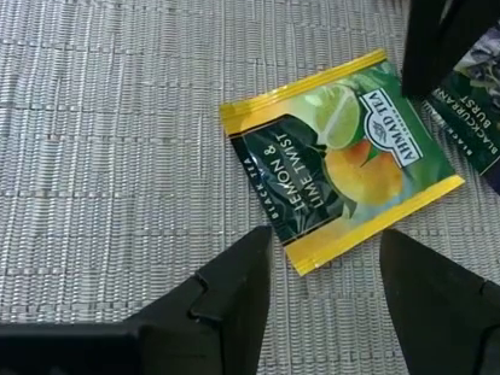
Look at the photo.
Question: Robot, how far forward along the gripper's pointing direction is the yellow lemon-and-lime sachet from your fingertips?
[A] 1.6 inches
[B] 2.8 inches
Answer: [A] 1.6 inches

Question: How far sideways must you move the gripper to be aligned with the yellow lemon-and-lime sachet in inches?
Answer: right: 0.3 inches

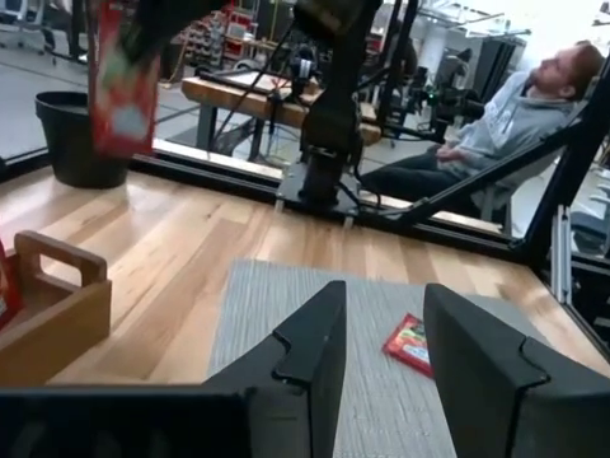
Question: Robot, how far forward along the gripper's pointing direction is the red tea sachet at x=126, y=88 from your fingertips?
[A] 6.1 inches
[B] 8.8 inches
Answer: [A] 6.1 inches

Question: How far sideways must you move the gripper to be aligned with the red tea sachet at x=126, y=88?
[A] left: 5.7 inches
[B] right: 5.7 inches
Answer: [A] left: 5.7 inches

